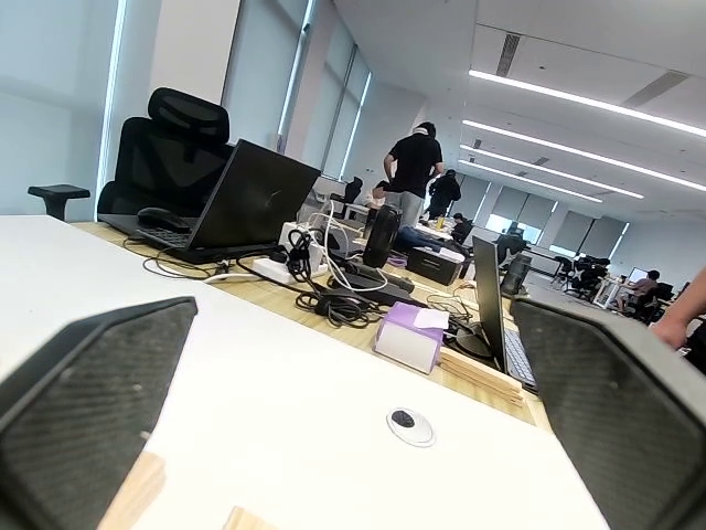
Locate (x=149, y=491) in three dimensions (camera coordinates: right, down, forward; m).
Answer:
(-0.136, 0.139, 0.224)

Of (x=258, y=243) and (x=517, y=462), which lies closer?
(x=517, y=462)

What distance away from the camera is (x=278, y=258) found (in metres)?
0.746

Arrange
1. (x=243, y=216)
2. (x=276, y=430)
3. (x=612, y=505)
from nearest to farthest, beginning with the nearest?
1. (x=612, y=505)
2. (x=276, y=430)
3. (x=243, y=216)

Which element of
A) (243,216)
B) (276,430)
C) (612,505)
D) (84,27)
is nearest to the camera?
(612,505)

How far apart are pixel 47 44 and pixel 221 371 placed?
1774 mm

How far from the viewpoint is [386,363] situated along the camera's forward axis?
1.624 ft

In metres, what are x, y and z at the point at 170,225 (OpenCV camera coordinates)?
(-0.404, -0.127, 0.742)

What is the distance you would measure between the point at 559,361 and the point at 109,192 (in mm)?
1674

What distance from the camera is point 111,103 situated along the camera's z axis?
5.011 feet

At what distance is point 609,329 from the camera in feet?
0.204

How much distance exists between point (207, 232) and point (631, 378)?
27.34 inches

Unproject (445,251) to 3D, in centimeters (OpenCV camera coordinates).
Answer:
(39.4, -13.8, 142.8)

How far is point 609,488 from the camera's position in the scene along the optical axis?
61mm

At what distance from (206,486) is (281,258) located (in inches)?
21.66

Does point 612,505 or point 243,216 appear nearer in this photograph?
point 612,505

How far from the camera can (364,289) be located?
0.758 m

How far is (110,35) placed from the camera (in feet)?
4.903

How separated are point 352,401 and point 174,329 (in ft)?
1.083

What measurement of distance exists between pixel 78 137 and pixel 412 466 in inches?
78.56

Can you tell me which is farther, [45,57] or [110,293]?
[45,57]

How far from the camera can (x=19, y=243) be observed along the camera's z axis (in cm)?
48.9

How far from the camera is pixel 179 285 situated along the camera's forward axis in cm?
52.4
